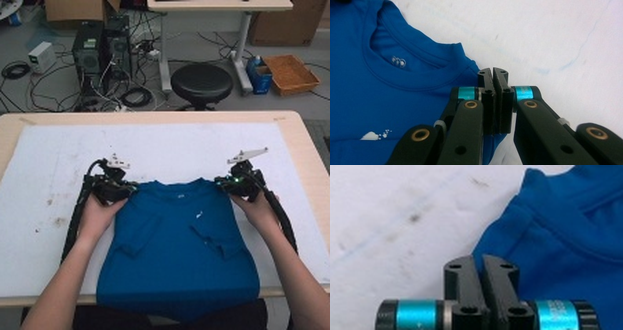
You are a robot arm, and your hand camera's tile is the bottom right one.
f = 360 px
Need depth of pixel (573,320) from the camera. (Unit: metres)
0.085 m.
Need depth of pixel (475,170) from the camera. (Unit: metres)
0.158 m.
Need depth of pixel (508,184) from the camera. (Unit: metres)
0.157 m.
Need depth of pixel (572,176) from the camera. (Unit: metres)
0.158 m.
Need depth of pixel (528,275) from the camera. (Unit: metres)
0.117 m.
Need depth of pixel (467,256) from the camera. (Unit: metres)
0.121 m.
